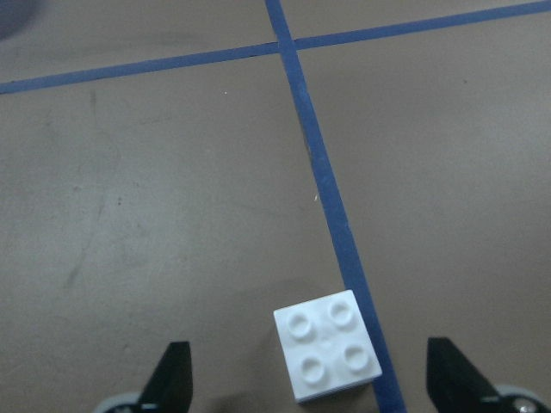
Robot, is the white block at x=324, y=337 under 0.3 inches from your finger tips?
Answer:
No.
